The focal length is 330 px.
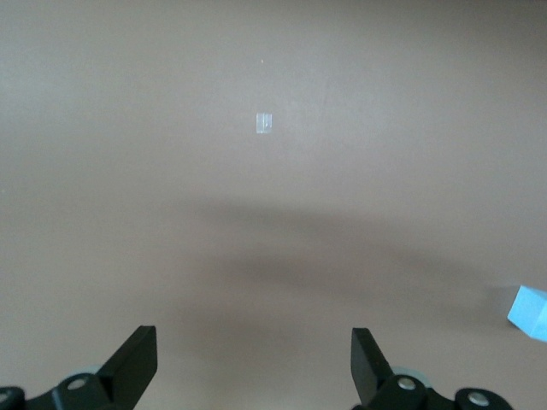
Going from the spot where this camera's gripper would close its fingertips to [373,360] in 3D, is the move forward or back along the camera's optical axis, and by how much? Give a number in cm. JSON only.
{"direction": "back", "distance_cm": 4.5}

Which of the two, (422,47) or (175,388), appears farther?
(175,388)

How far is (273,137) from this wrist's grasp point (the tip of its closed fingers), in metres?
0.400

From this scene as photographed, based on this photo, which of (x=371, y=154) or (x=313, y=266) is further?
(x=313, y=266)

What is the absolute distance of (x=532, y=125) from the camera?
1.608 feet

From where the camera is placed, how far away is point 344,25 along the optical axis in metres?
0.483

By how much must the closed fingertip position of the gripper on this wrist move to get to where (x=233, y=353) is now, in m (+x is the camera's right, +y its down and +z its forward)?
(-0.067, 0.203, 0.440)

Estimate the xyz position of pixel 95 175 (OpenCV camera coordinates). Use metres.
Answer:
(-0.308, -0.056, 0.560)

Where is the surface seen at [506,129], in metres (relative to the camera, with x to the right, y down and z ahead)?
(0.347, -0.119, 0.494)

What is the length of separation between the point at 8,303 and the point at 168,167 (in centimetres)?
41.9

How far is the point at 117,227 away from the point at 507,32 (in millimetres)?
677

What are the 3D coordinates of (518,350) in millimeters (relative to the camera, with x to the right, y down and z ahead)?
(415, 243, 563)

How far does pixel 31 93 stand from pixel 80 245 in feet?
0.872

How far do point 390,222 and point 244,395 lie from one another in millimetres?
421

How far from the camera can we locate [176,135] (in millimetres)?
536

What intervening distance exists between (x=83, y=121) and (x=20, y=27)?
168 mm

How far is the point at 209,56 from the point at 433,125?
1.177 feet

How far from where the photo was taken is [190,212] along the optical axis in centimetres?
55.9

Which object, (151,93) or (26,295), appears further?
(26,295)

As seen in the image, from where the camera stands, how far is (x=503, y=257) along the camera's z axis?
0.533 meters

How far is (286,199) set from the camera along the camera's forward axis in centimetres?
54.2

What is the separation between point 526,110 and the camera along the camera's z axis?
0.487 meters

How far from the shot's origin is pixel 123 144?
54.6cm

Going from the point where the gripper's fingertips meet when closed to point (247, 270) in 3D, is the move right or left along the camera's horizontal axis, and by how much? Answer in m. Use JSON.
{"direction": "left", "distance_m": 0.039}

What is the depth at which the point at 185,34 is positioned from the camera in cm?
50.4
